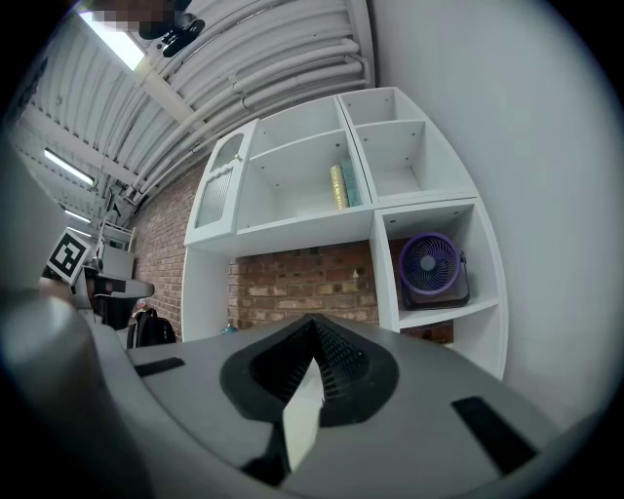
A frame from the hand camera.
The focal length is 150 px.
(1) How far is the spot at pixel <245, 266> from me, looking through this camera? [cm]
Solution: 78.0 cm
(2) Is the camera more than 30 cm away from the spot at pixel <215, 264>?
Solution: yes
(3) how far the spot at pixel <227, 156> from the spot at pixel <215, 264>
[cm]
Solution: 52.7 cm
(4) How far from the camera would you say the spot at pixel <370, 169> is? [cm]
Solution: 60.6 cm
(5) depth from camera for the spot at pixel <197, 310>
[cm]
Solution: 50.0 cm
